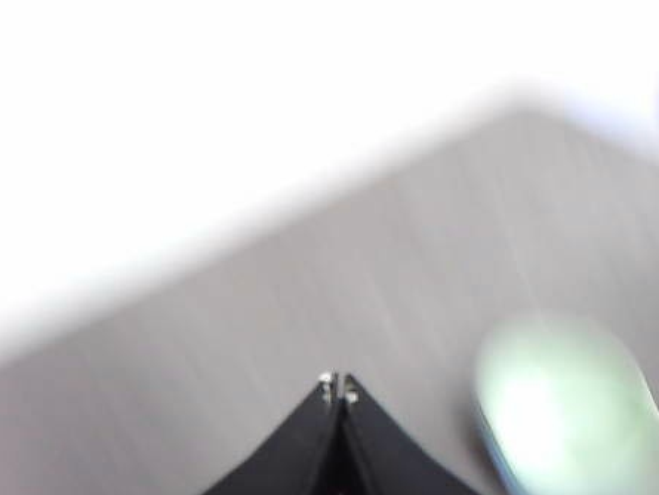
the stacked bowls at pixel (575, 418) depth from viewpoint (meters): 0.61
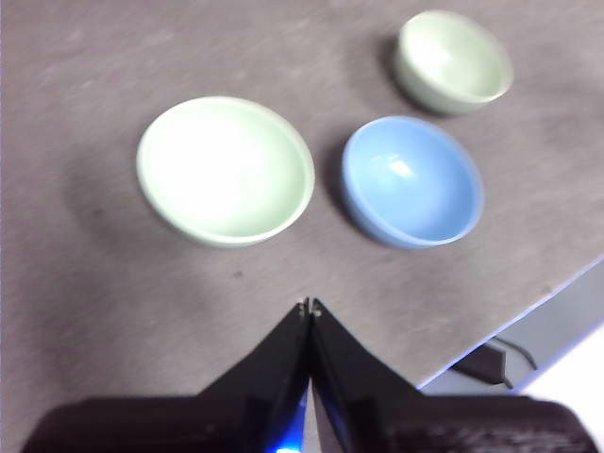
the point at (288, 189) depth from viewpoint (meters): 0.38
